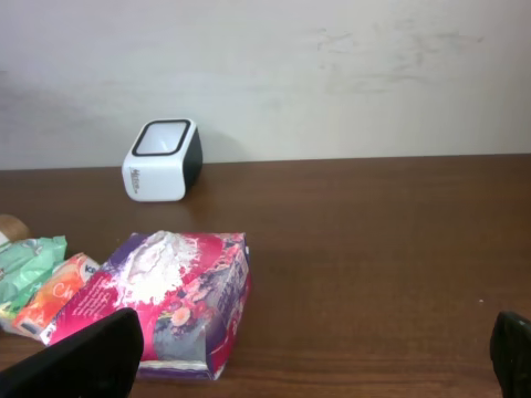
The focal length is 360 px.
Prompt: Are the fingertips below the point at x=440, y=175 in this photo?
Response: yes

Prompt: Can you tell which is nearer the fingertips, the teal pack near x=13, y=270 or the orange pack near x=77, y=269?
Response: the orange pack

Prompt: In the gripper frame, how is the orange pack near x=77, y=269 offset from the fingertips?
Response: 21.0 cm left, 11.7 cm down and 18.7 cm forward

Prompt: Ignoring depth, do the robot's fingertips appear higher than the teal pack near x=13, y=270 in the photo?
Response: no

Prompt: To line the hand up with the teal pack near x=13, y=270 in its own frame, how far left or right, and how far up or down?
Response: 28.8 cm left and 13.3 cm down

